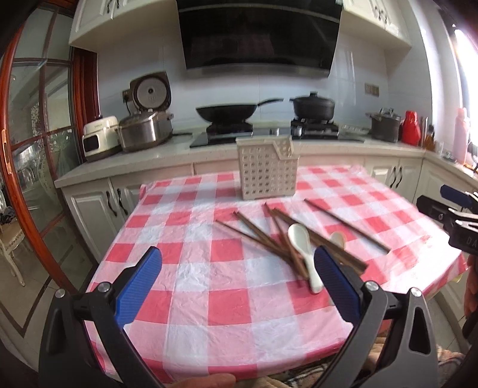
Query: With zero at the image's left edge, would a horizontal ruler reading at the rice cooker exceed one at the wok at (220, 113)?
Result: no
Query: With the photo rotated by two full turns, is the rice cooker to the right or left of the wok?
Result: left
